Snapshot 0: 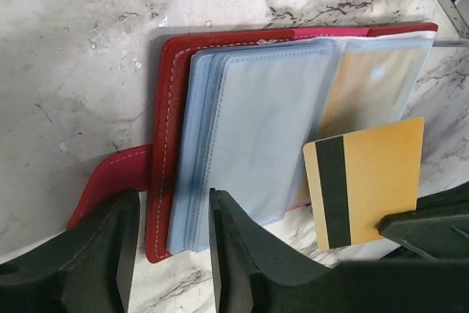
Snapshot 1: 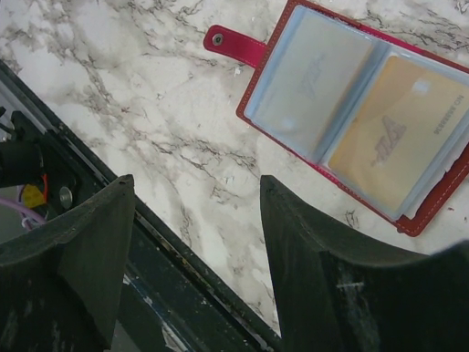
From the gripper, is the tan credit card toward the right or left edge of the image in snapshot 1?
right
